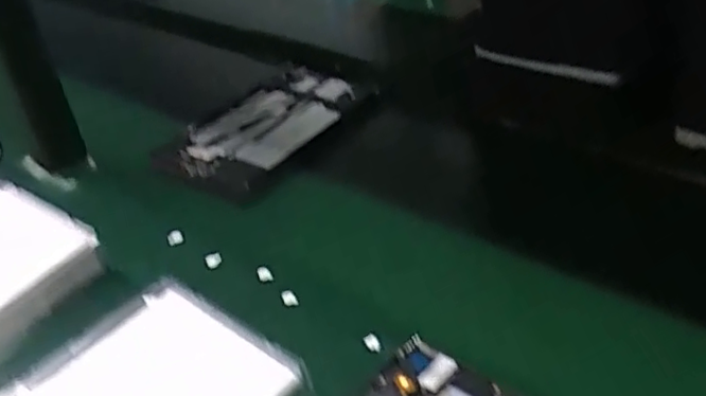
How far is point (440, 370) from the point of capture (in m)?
0.386

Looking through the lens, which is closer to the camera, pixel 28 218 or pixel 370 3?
pixel 28 218

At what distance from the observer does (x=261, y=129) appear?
30.36 inches

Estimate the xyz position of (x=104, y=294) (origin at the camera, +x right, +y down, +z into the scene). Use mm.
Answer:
(-213, 83, 585)

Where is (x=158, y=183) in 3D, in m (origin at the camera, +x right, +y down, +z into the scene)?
(-0.205, -0.015, 0.720)

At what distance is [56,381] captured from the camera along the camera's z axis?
522mm

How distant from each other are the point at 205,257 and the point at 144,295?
0.230 feet

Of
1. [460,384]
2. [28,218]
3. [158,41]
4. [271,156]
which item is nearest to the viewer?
[460,384]

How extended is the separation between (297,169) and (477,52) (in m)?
0.224

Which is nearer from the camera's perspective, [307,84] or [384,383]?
[384,383]

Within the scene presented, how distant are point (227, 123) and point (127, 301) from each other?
0.938ft

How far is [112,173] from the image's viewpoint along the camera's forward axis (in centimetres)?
75.6

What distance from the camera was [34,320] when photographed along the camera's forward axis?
1.829 ft

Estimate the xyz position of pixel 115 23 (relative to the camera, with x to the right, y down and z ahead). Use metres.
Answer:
(-0.407, -0.298, 1.169)

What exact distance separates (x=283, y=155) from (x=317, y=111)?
8.0cm

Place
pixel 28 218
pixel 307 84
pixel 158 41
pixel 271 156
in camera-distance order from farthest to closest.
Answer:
pixel 158 41 → pixel 307 84 → pixel 271 156 → pixel 28 218

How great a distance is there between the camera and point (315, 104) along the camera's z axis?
802 millimetres

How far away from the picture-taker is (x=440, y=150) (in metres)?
0.755

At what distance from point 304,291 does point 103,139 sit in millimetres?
484

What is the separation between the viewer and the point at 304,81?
2.831ft

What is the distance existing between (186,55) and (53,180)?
1.331 feet

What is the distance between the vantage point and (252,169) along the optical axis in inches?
28.05

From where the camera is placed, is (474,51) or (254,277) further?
(474,51)
